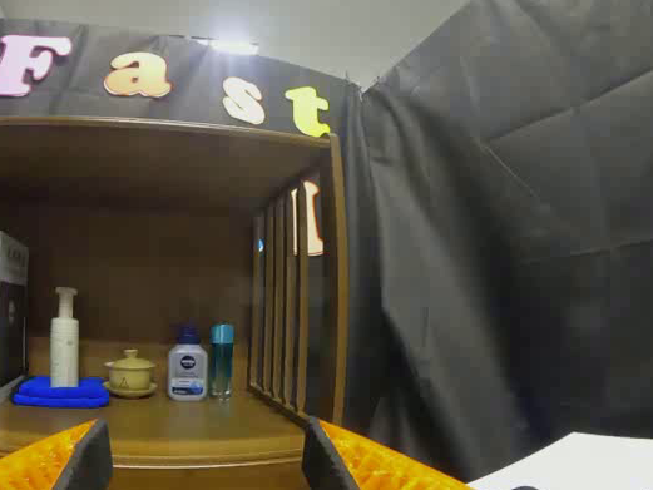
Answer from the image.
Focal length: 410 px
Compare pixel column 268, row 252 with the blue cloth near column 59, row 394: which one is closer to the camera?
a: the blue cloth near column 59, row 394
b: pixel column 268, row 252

a

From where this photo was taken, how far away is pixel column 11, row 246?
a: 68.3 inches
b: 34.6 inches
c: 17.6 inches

c

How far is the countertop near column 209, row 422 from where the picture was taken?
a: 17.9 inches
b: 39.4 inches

a

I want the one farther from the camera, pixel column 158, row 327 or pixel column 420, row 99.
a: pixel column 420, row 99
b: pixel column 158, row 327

a

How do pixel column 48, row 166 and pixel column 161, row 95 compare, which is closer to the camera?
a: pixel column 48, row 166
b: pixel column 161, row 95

a

